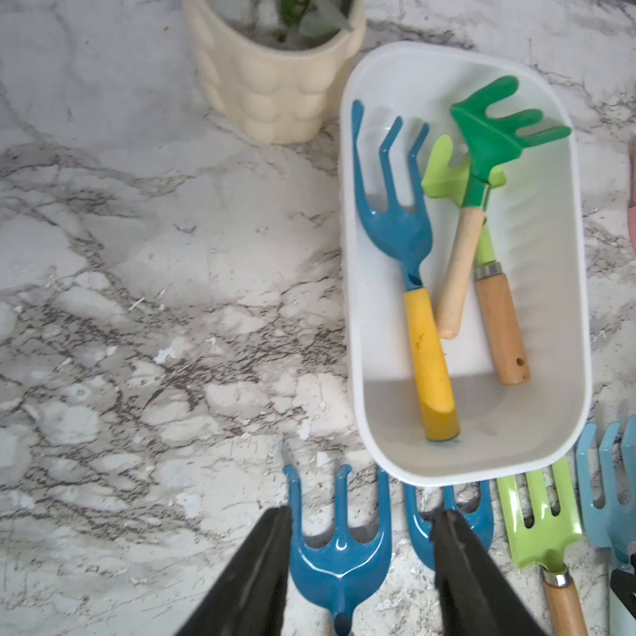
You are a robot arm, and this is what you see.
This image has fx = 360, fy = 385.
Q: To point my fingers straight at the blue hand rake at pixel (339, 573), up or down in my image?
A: down
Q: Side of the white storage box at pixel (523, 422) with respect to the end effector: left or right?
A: right
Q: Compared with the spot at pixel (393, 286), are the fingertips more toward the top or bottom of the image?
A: bottom
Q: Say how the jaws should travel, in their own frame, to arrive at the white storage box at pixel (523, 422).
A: 11.7 cm to the right, 8.6 cm down, 13.6 cm forward
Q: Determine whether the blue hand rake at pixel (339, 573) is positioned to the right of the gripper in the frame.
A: no
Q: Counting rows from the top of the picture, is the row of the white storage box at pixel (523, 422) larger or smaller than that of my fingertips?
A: smaller
